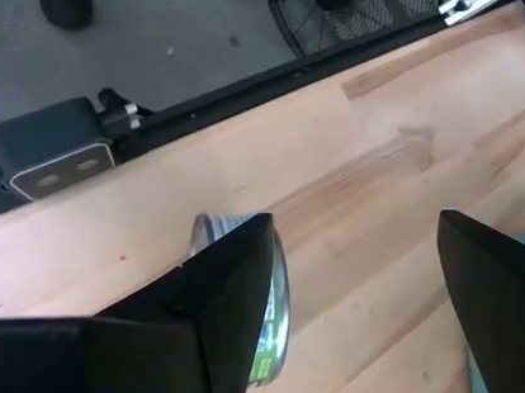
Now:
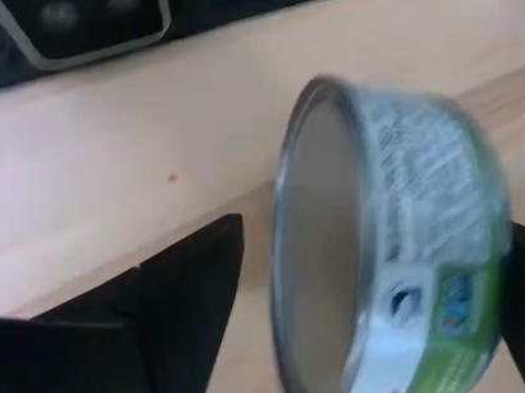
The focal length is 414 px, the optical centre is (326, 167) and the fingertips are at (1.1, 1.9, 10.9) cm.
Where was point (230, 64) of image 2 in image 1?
[157, 176]
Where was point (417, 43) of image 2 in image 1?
[289, 146]
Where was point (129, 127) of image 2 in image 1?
[91, 227]
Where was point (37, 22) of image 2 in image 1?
[35, 186]
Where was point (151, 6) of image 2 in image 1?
[105, 162]
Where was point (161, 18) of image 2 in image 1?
[111, 163]
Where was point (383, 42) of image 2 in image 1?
[265, 148]
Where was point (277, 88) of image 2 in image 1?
[188, 190]
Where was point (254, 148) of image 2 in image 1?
[174, 231]
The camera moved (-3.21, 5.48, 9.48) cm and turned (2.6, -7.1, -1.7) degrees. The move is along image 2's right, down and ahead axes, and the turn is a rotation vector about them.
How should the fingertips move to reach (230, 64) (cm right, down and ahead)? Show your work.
Match in image 1: (157, 176)
Lens distortion: small
Corrected for the turn = (157, 176) rotated by (-2.6, 7.1, 1.7) degrees = (214, 190)
Parallax in y = 190 - 64 = 126 px
Pixels from centre = 190 - 167 = 23 px
Depth = (focal length * move down - pixels from centre * move ahead) / parallax = (414 * 5.48 - 23 * 9.48) / 126 = (2268.72 - 218.04) / 126 = 2050.68 / 126 = 16.3 cm
Right of the camera = (x - centre x) * depth / focal length = (230 - 326) * 16.3 / 414 = -3.8 cm
Down from the camera = (y - centre y) * depth / focal length = (64 - 167) * 16.3 / 414 = -4.1 cm
From the fingertips = (right, down, depth) - fingertips = (-3.8, -4.1, 16.3) - (1.1, 1.9, 10.9) = (-4.9, -6.0, 5.4) cm
Between the fingers? no
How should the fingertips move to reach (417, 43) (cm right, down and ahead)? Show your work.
Match in image 1: (289, 146)
Lens distortion: small
Corrected for the turn = (289, 146) rotated by (-2.6, 7.1, 1.7) degrees = (341, 165)
Parallax in y = 165 - 43 = 122 px
Pixels from centre = 165 - 167 = -2 px
Depth = (focal length * move down - pixels from centre * move ahead) / parallax = (414 * 5.48 - (-2) * 9.48) / 122 = (2268.72 - (-18.96)) / 122 = 2287.68 / 122 = 18.8 cm
Right of the camera = (x - centre x) * depth / focal length = (417 - 326) * 18.8 / 414 = 4.1 cm
Down from the camera = (y - centre y) * depth / focal length = (43 - 167) * 18.8 / 414 = -5.6 cm
From the fingertips = (right, down, depth) - fingertips = (4.1, -5.6, 18.8) - (1.1, 1.9, 10.9) = (3.0, -7.5, 7.9) cm
Between the fingers? no
